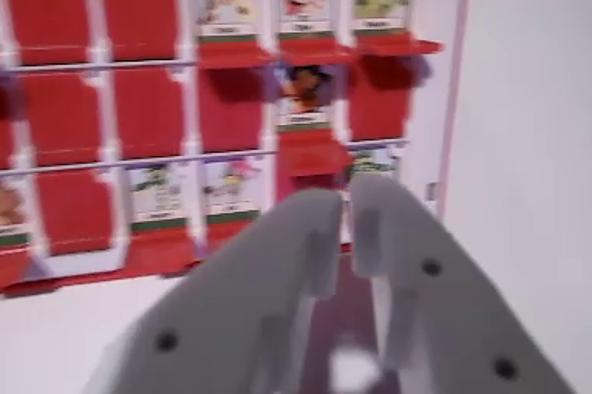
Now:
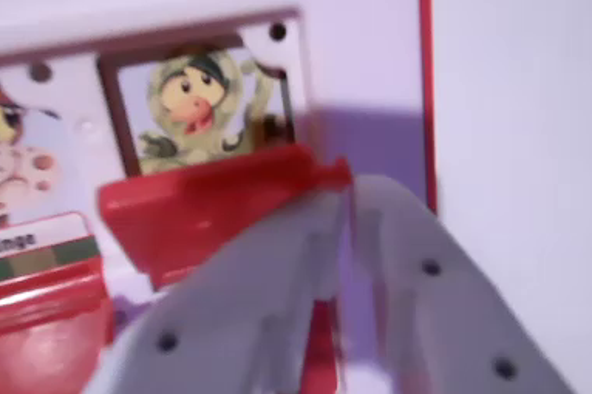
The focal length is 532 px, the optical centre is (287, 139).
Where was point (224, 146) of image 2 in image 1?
[383, 5]
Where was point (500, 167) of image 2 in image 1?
[497, 83]
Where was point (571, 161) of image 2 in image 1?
[539, 86]
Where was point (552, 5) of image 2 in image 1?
[544, 1]
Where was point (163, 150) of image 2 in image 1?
[361, 1]
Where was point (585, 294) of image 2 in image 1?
[533, 150]
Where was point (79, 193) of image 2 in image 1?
[329, 12]
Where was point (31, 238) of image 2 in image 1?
[309, 26]
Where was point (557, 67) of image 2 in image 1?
[540, 36]
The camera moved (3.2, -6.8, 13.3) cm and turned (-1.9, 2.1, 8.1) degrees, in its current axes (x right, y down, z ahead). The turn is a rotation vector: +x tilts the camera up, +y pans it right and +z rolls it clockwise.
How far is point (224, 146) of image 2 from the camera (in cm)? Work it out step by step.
Match in image 1: (383, 5)
Lens distortion: small
Corrected for the turn = (383, 5) rotated by (1.9, -2.1, -8.1) degrees = (343, -24)
Disparity in y = -24 - 146 = -170 px
Pixels from centre = -24 - 139 = -163 px
Depth = (focal length * move down - pixels from centre * move ahead) / disparity = (532 * (-6.8) - (-163) * 13.3) / (-170) = (-3617.6 - (-2167.9)) / (-170) = -1449.7 / (-170) = 8.5 cm
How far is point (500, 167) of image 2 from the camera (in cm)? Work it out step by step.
Match in image 1: (497, 83)
Lens distortion: small
Corrected for the turn = (497, 83) rotated by (1.9, -2.1, -8.1) degrees = (465, 39)
Disparity in y = 39 - 167 = -128 px
Pixels from centre = 39 - 139 = -100 px
Depth = (focal length * move down - pixels from centre * move ahead) / disparity = (532 * (-6.8) - (-100) * 13.3) / (-128) = (-3617.6 - (-1330)) / (-128) = -2287.6 / (-128) = 17.9 cm
